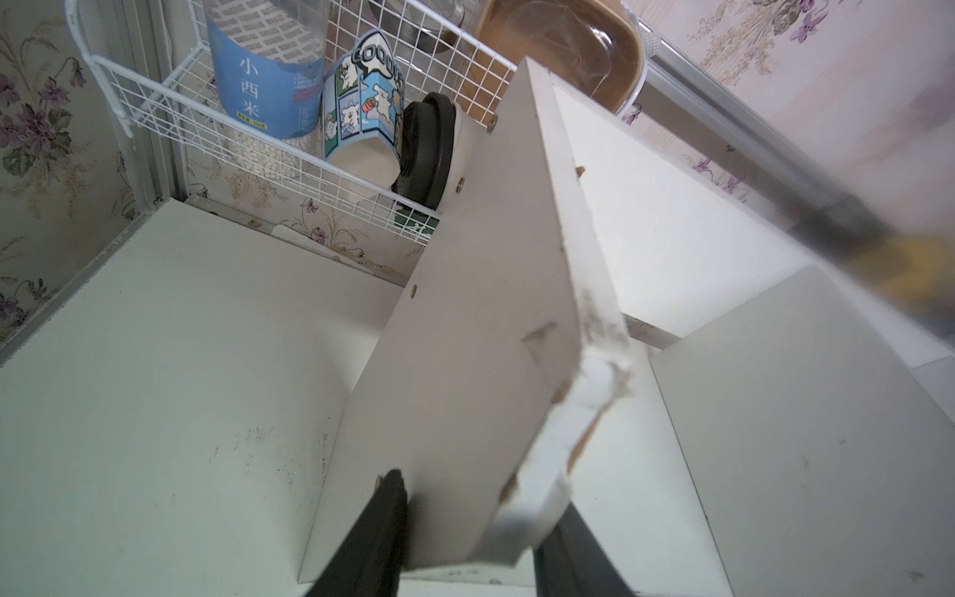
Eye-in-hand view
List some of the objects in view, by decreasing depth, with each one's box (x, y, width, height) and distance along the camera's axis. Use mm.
brown plastic container: [461, 0, 184, 112], 231 mm
cartoon paper cup: [319, 29, 85, 172], 204 mm
blue labeled plastic jar: [204, 0, 125, 140], 179 mm

